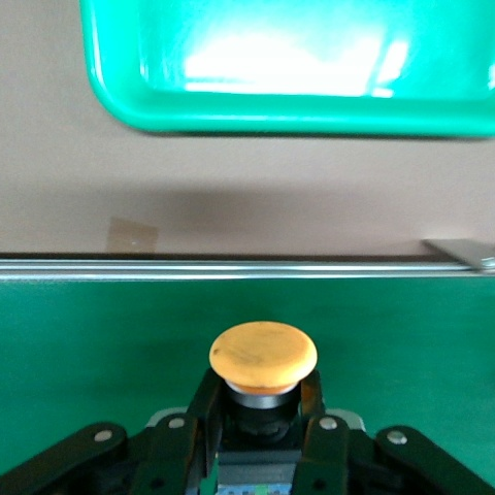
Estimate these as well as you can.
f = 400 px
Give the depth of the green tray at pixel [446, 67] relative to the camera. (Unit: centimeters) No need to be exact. ~24 centimeters
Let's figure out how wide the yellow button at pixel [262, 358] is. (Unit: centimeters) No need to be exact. ~4 centimeters
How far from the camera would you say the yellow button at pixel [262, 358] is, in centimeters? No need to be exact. ~14 centimeters
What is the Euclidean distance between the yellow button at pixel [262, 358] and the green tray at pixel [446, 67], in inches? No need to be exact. ~8 inches
